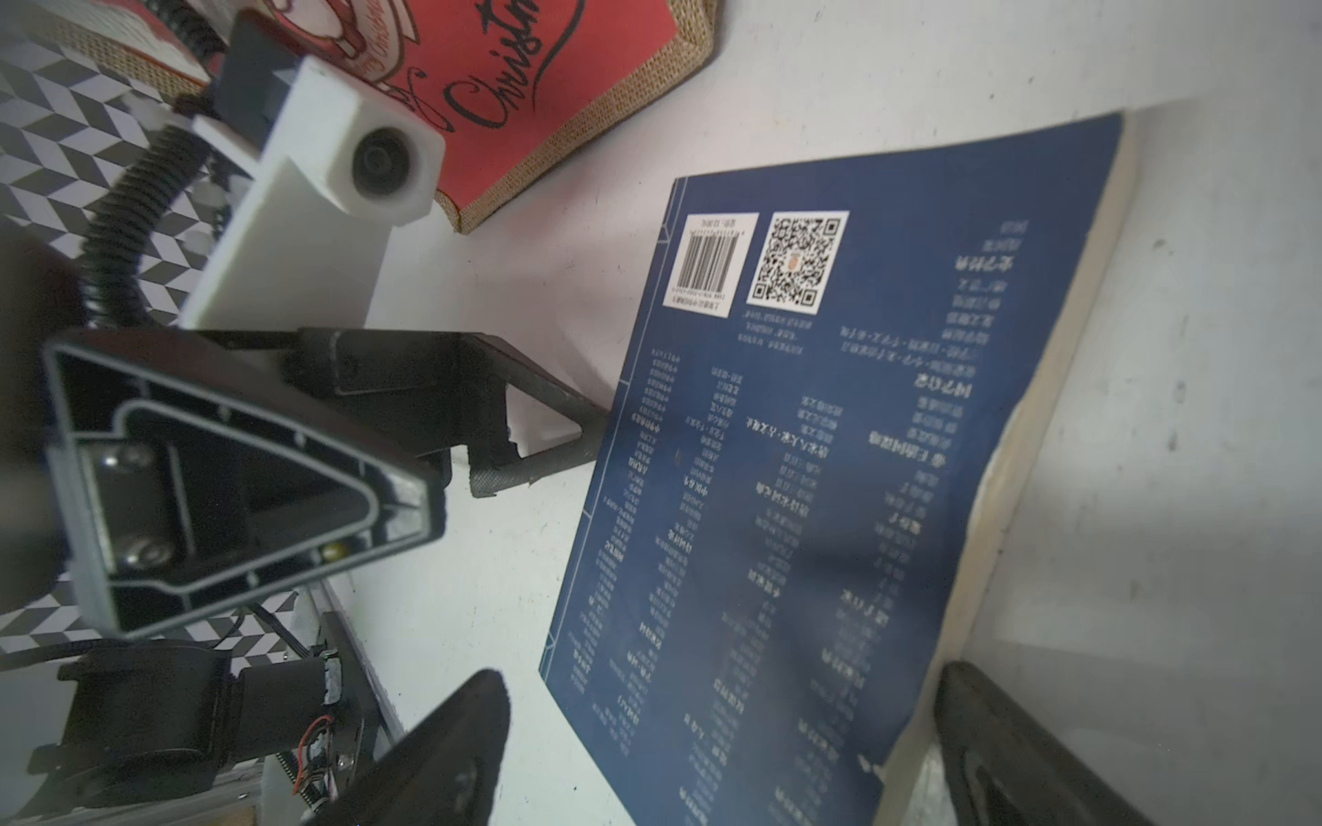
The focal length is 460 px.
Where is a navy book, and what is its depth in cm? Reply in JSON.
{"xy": [869, 297], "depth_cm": 10.7}
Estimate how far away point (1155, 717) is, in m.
0.07
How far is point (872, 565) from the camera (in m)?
0.10
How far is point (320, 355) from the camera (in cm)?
13.1
